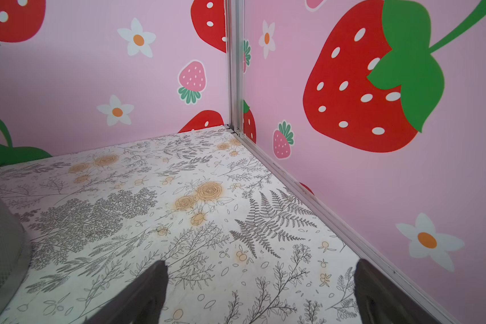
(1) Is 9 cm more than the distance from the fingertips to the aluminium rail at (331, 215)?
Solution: No
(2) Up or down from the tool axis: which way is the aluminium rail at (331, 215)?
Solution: Down
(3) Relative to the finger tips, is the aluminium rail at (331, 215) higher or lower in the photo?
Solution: Higher
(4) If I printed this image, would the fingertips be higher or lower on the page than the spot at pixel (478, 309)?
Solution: Higher
